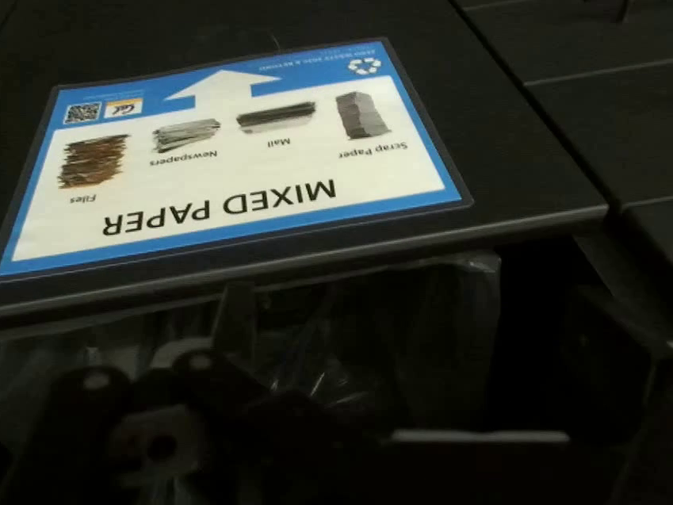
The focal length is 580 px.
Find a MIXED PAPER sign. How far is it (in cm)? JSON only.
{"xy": [235, 164], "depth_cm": 39.4}
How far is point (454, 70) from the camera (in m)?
0.457
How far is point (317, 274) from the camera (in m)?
0.333
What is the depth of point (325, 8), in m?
0.570
